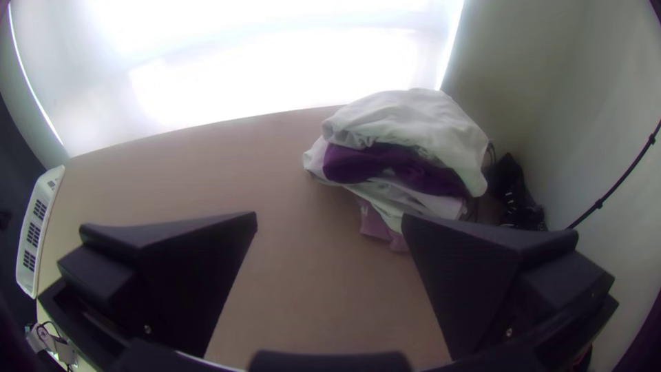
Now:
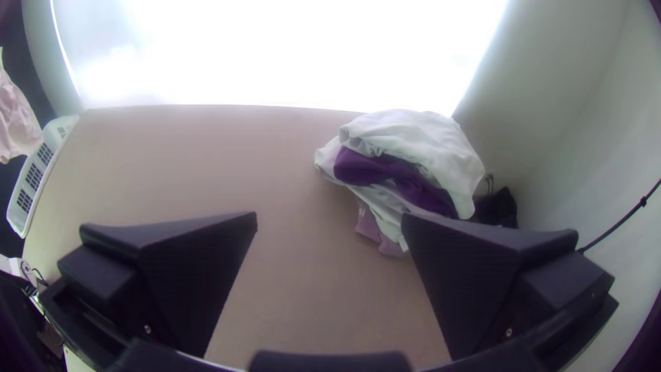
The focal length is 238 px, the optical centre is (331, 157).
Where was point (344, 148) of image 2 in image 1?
[331, 145]
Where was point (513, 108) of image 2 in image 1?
[501, 71]
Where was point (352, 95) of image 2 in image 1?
[333, 90]
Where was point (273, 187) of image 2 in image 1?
[264, 202]
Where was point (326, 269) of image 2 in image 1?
[337, 280]
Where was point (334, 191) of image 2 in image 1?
[330, 194]
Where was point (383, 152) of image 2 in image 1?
[375, 141]
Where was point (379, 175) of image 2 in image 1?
[374, 167]
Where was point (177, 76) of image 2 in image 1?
[152, 106]
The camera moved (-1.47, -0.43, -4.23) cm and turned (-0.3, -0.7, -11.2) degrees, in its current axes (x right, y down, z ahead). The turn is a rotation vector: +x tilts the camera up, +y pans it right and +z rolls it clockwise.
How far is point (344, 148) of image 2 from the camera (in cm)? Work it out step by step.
Match in image 1: (331, 145)
Lens distortion: small
Corrected for the turn = (331, 145) rotated by (0.3, 0.7, 11.2) degrees = (336, 144)
Shift in x = 336 − 344 = -8 px, too small to triangulate
Estimated depth ≈ 41.6 cm
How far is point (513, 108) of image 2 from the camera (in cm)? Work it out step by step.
Match in image 1: (501, 71)
Lens distortion: too large to triangulate
Estimated depth ≈ 83.3 cm
